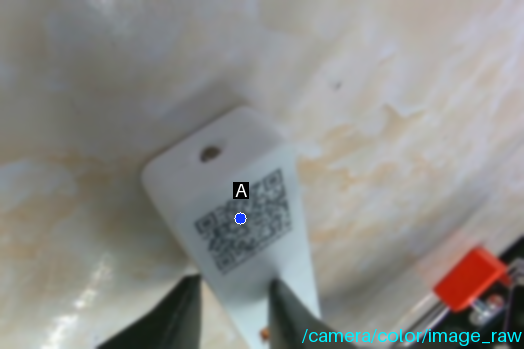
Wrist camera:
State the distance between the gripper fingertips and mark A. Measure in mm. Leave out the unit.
45
